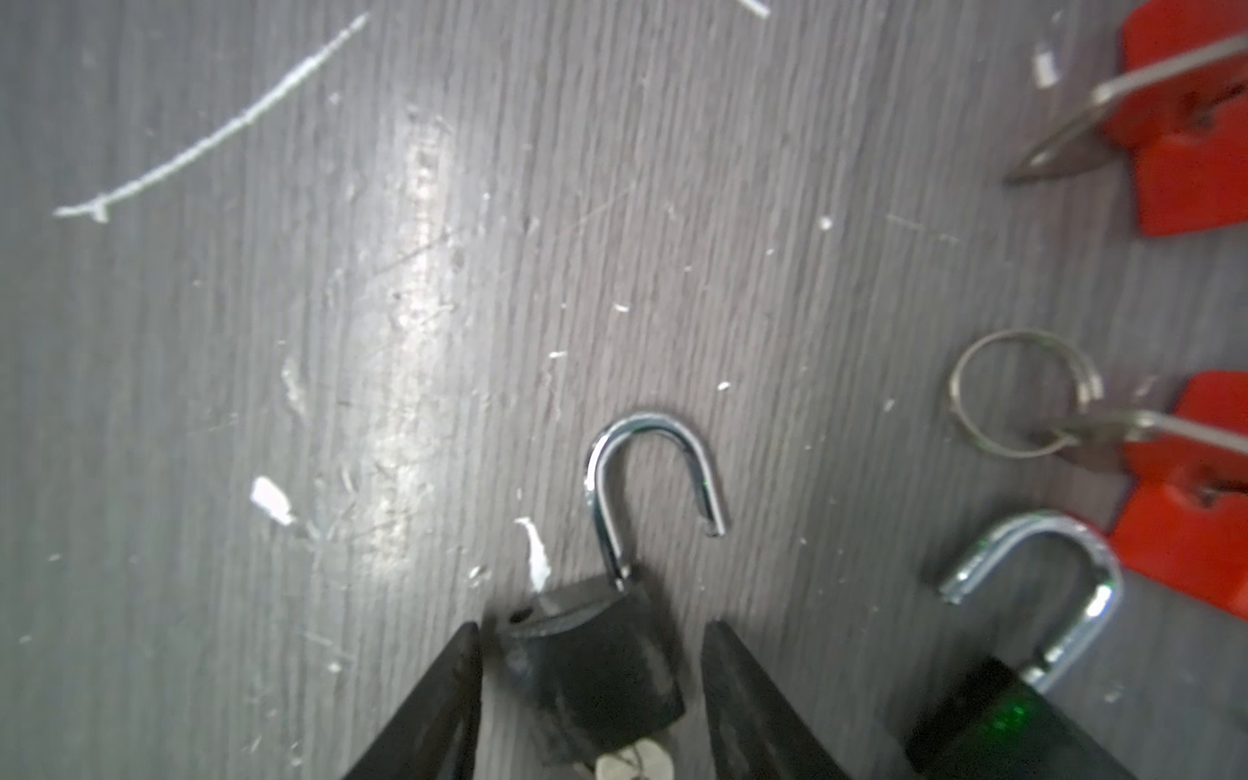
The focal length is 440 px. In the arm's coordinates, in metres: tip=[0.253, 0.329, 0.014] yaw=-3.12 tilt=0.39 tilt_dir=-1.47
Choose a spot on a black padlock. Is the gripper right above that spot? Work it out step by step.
Black padlock: pixel (593, 662)
Going straight down, the gripper lands at: (590, 643)
Error right in the image ~ 0.001 m
Error up in the image ~ 0.001 m
Image right, in the arm's axes = (cos(yaw), sin(yaw)) = (cos(-3.12), sin(-3.12)) = (-1.000, -0.022)
Image up, in the arm's axes = (-sin(yaw), cos(yaw)) = (0.022, -1.000)
Move = error right * image right + error up * image up = 0.001 * (-1.000, -0.022) + 0.001 * (0.022, -1.000) = (-0.001, -0.001) m
New position = tip + move = (0.253, 0.329) + (-0.001, -0.001) = (0.252, 0.328) m
Length of the move = sqrt((-0.001)**2 + (-0.001)**2) = 0.001 m
Lined up (within 0.02 m)? 0.001 < 0.02, so yes
